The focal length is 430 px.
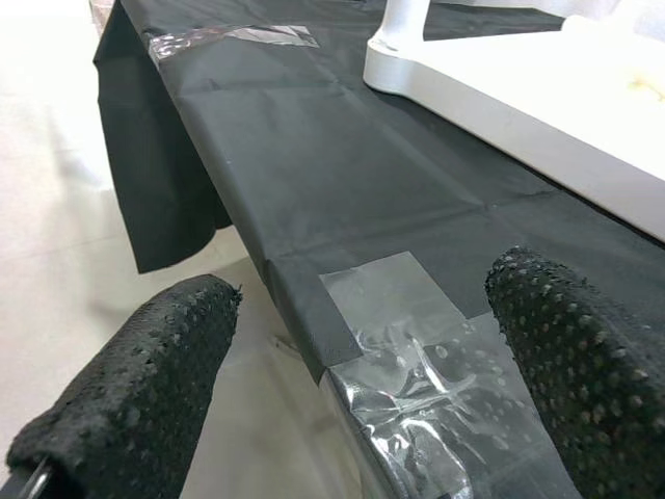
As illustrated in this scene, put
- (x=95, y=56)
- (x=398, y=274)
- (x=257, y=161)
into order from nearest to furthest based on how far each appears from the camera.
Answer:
1. (x=398, y=274)
2. (x=257, y=161)
3. (x=95, y=56)

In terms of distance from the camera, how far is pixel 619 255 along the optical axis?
26.6 centimetres

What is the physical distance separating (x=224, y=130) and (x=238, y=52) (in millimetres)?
139

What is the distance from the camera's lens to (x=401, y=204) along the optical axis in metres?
0.270

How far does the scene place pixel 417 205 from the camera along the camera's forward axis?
272 millimetres

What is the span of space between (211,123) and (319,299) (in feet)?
0.604

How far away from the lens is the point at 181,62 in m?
0.373

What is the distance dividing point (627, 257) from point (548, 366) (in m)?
0.235

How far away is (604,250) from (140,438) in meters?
0.289

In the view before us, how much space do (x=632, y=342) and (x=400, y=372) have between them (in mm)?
124

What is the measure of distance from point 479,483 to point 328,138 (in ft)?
0.810

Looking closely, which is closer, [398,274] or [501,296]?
[501,296]

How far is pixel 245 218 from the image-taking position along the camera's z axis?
0.249 metres

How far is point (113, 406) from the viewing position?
0.058 metres

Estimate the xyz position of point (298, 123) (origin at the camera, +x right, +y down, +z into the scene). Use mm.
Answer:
(-29, -99, 333)

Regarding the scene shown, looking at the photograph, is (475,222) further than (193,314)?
Yes

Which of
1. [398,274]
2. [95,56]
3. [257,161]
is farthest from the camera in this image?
[95,56]

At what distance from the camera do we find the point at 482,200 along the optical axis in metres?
0.291

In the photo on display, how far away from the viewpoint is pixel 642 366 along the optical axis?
60 millimetres

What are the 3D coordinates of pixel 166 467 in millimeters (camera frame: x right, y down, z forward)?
(-27, 35, 69)

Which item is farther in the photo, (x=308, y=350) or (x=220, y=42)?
(x=220, y=42)

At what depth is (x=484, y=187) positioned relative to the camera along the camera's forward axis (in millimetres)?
303

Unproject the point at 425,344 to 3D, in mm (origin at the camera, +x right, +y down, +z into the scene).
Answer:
(41, 43, 193)
